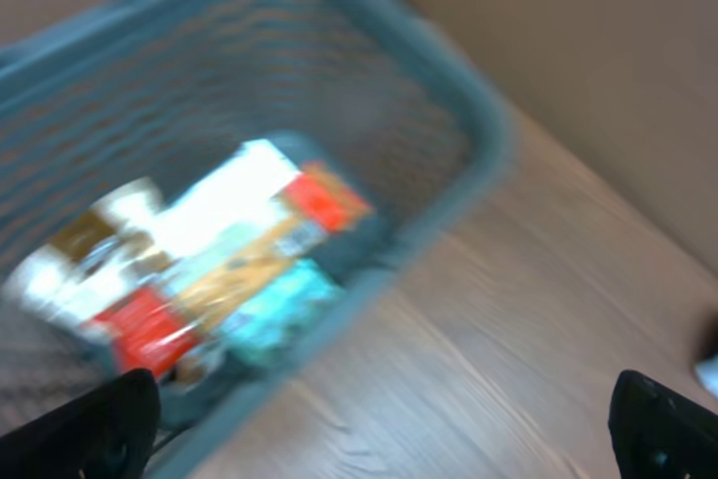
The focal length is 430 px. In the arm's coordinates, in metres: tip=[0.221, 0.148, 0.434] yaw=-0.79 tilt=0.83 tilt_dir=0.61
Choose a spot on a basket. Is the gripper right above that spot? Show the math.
Basket: at (130, 95)
Spot straight below the gripper: (303, 400)
Gap right in the image ≈ -0.172 m
Gap up in the image ≈ 0.240 m
Image right, in the arm's axes = (cos(yaw), sin(yaw)) = (cos(-0.79), sin(-0.79)) = (0.704, -0.710)
Image up, in the arm's axes = (-sin(yaw), cos(yaw)) = (0.710, 0.704)
Move = gap right × image right + gap up × image up = -0.172 × (0.704, -0.710) + 0.240 × (0.710, 0.704) = (0.049, 0.291) m
Target = tip + move = (0.221, 0.148) + (0.049, 0.291) = (0.270, 0.439) m
Length of the move = √(0.049² + 0.291²) = 0.295 m
Lined up (within 0.02 m)? 0.295 ≥ 0.02, so no
